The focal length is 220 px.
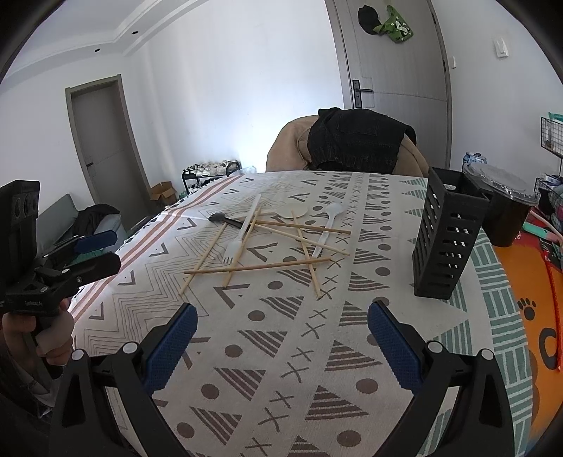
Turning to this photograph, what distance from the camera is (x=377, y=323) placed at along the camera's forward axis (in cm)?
9.8

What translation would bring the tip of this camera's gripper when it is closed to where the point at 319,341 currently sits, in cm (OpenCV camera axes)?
(3.4, 5.5, 5.1)

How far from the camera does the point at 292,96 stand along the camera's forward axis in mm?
1461

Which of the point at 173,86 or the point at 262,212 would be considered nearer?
the point at 262,212

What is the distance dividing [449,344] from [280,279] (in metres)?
0.204

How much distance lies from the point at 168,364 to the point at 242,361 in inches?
4.68

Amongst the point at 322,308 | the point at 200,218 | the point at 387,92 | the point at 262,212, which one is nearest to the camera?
the point at 322,308

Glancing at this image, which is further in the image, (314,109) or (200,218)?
(314,109)

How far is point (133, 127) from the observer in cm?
196.6

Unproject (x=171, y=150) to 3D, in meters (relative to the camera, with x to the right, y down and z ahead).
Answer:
(-1.295, -1.072, 2.147)

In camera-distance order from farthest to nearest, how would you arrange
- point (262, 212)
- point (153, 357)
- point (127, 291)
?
point (262, 212) > point (127, 291) > point (153, 357)

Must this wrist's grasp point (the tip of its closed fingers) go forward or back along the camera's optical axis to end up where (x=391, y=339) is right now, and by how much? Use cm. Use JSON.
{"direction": "back", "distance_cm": 4.8}

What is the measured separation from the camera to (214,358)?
17.8 centimetres

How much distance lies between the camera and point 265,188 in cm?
50.2

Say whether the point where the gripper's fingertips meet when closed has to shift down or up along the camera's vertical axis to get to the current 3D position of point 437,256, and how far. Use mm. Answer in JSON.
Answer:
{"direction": "up", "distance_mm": 22}

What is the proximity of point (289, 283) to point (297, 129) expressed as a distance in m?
0.565

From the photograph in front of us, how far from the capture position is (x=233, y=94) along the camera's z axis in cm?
158.0

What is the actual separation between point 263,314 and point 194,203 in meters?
0.400

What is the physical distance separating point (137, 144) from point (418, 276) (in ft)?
9.771

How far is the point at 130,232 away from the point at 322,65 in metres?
2.763

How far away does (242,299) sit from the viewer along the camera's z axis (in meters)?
0.239

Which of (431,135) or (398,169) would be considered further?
(431,135)

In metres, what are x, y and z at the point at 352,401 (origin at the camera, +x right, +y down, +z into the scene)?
(0.055, 0.124, 0.126)

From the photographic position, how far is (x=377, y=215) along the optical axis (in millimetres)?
340

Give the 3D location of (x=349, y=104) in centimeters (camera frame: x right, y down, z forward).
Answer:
(52.3, -104.0, 135.1)

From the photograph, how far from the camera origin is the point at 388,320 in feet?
0.287

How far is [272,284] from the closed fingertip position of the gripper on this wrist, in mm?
125
